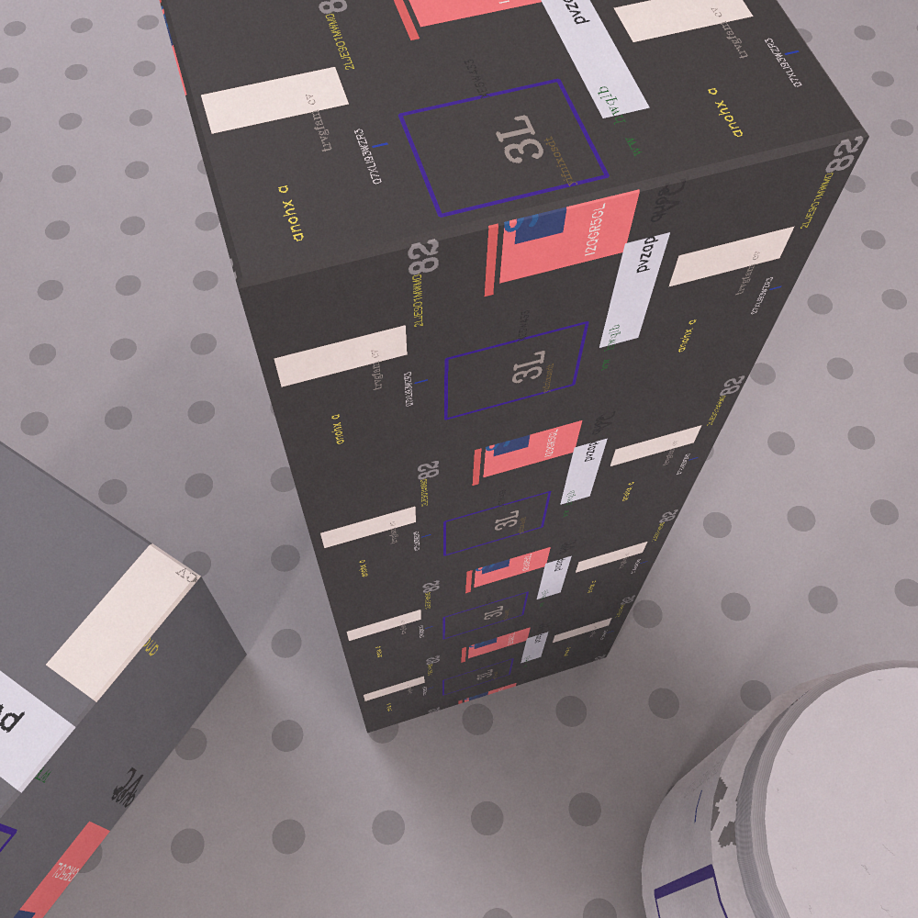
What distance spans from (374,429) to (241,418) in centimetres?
20.6

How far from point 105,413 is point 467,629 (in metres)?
0.167

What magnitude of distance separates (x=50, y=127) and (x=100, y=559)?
0.228 metres

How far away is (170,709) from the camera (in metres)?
0.267

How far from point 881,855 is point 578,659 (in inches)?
4.72

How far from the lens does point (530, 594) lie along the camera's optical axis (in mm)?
224

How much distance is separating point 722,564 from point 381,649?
13.4cm

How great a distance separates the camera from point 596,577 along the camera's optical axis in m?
0.228

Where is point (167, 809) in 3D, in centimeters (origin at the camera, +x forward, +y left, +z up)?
(27.8, 8.0, -9.6)

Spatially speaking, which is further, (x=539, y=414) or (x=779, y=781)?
(x=779, y=781)

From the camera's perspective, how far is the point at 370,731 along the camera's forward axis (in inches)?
11.29

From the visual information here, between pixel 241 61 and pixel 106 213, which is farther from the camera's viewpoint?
pixel 106 213

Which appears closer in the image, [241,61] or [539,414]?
[241,61]

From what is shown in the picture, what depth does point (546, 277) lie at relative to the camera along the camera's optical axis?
0.120 meters

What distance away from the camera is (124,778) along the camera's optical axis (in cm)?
26.4

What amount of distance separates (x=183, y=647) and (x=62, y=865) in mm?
65

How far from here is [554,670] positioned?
293mm

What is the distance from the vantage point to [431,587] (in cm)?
20.0

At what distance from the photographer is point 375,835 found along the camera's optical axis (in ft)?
0.905

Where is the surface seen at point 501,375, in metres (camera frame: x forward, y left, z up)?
(0.137, -0.006, 0.011)

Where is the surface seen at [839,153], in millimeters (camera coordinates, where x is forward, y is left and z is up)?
(117, -44, 35)

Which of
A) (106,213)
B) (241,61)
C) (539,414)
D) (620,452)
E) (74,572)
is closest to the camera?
(241,61)

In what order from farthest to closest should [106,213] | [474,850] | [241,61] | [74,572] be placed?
[106,213], [474,850], [74,572], [241,61]
